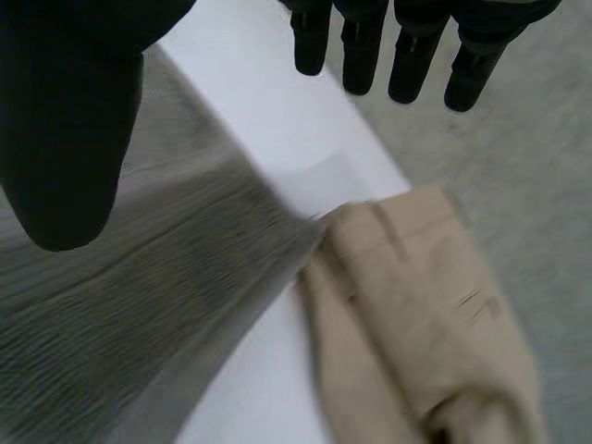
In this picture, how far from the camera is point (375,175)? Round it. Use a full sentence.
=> In this image, the depth of point (375,175) is roughly 51 centimetres.
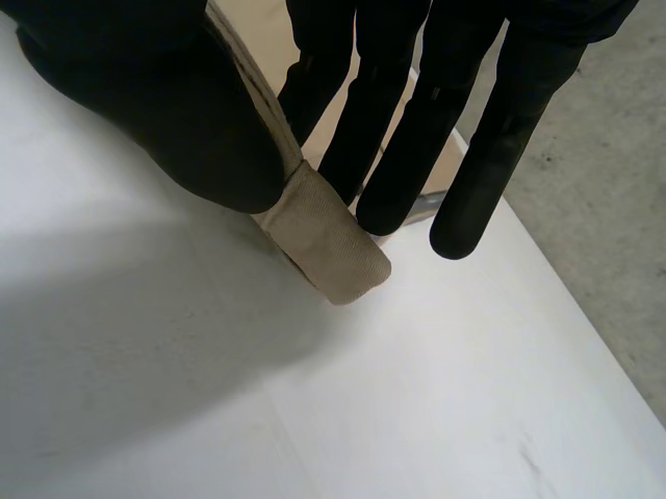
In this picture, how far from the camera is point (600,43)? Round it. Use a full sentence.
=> In this image, the depth of point (600,43) is roughly 52 centimetres.
